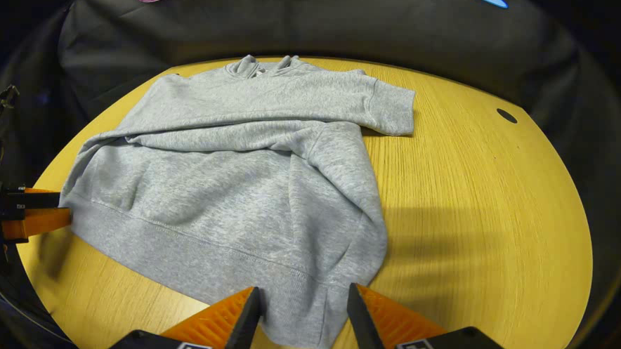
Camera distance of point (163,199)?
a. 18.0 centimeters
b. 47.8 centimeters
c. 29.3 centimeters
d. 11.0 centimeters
a
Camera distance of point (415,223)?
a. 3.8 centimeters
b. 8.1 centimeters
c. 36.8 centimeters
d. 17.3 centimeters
d
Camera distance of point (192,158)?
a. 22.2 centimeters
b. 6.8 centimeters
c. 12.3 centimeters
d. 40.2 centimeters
a
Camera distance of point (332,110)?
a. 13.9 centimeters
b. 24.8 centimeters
b
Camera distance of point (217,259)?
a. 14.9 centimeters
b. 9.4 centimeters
a
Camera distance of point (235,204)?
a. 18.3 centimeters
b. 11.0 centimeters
a
